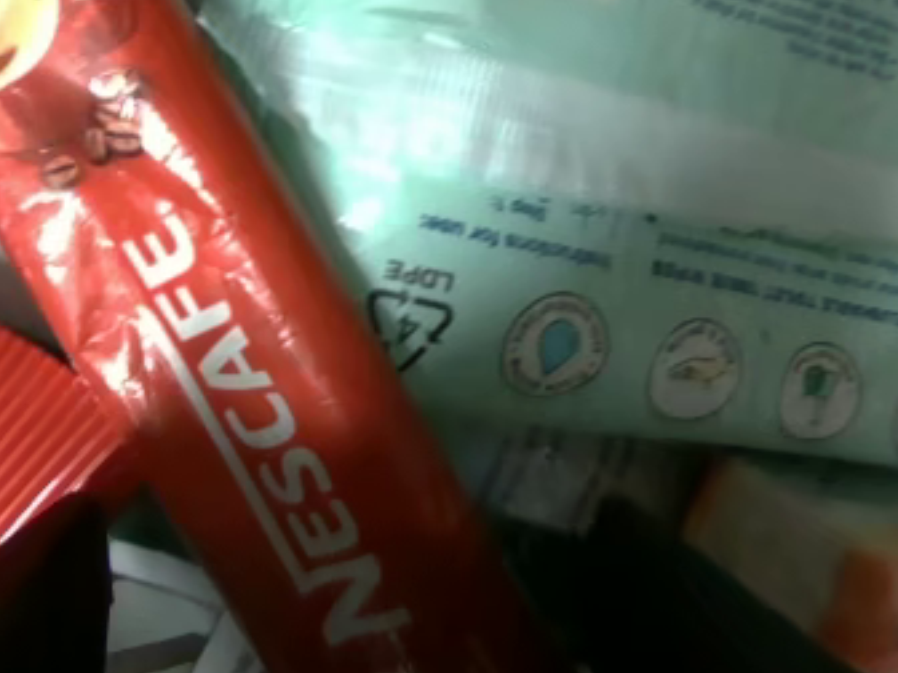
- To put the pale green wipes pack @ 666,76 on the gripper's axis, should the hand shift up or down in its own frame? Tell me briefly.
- Move up.
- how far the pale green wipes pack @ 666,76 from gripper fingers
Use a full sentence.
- The pale green wipes pack @ 666,76 lies roughly 0.063 m from the fingertips.
